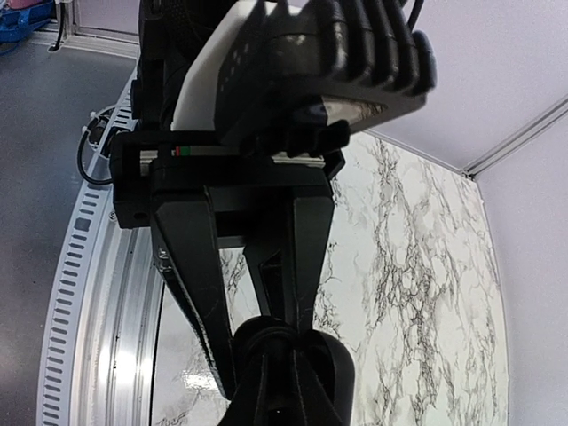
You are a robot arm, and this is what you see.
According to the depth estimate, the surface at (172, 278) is 13 centimeters from the camera.
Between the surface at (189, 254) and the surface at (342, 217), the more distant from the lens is the surface at (342, 217).
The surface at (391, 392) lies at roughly 37 centimeters from the camera.
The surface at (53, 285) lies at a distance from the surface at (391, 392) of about 46 centimeters.
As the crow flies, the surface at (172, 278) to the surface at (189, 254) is 4 centimeters.
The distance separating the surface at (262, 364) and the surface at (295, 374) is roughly 1 centimeter.
